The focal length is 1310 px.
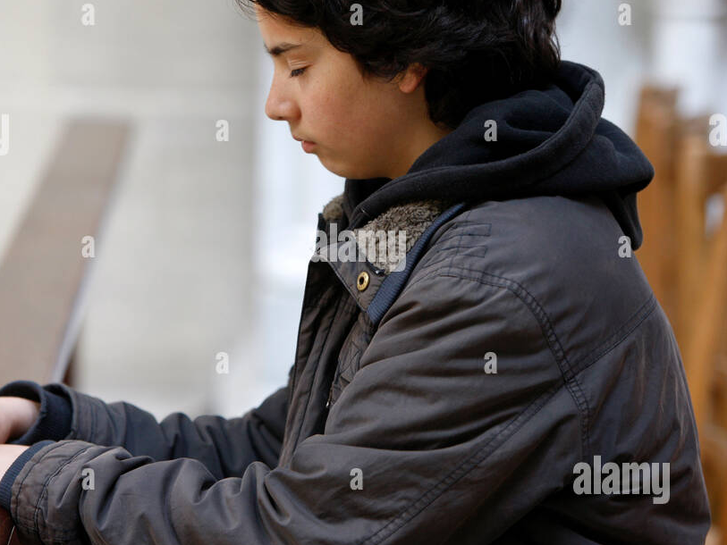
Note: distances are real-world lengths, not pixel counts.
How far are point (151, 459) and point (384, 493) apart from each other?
0.23m

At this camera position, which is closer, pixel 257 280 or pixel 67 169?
pixel 67 169

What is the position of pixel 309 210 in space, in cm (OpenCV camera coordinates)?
(-15, -17, 361)

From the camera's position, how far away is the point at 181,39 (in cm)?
387

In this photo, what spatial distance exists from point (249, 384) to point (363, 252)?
2.79 metres

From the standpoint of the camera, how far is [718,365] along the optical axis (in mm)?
2239

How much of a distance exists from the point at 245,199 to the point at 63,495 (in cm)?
294

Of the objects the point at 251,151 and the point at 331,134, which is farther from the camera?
the point at 251,151

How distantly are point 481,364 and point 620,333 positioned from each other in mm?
146

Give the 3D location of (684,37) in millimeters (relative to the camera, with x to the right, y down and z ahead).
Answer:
(1197, -878, 4900)

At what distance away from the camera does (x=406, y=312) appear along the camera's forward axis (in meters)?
1.08

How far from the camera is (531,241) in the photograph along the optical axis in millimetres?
1077

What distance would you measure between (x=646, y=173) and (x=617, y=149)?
1.6 inches

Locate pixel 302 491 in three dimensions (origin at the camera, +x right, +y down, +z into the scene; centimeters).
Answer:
(-5, 18, 105)

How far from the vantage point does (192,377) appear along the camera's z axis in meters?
3.98

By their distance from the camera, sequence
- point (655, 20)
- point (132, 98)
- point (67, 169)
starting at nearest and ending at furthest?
point (67, 169)
point (132, 98)
point (655, 20)

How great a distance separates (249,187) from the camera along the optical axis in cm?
397

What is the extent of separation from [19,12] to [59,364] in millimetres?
2772

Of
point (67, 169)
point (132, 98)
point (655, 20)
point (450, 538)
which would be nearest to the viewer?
point (450, 538)

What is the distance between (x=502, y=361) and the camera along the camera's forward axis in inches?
41.1

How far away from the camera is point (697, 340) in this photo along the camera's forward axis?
2294 mm

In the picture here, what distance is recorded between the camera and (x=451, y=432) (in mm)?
1036

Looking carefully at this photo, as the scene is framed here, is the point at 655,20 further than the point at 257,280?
Yes
